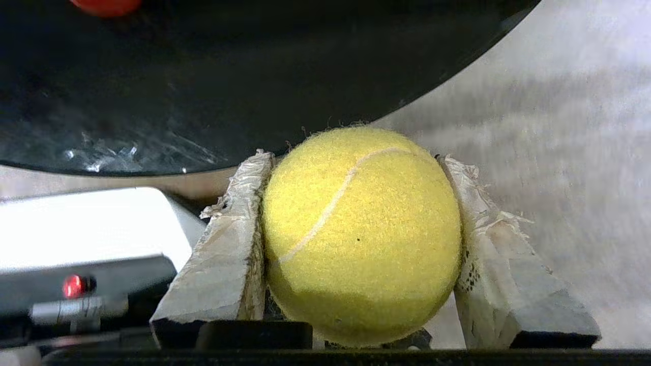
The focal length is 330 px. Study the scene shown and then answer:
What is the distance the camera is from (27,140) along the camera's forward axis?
27.3 centimetres

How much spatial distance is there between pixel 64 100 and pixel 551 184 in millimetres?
839

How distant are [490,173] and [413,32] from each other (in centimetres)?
52.2

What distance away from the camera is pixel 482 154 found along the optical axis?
0.712 metres

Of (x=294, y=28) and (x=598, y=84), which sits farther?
(x=598, y=84)

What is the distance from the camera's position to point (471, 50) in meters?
0.285

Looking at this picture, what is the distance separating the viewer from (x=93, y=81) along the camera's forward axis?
0.276 m

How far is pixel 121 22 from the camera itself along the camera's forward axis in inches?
11.02

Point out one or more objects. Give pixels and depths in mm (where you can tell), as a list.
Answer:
- round black table (203,101): 276 mm
- yellow-green tennis ball (361,234)

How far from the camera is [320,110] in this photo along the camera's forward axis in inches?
10.81

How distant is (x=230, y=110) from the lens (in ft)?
0.902

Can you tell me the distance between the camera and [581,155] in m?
0.713

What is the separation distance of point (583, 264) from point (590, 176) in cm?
19.3

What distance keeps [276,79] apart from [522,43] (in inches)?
27.69

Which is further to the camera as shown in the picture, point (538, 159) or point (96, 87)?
point (538, 159)

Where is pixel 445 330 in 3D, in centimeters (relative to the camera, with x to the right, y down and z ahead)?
(25.3, 30.6, 68.7)

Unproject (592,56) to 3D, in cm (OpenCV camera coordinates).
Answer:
(60.3, -29.4, 72.8)
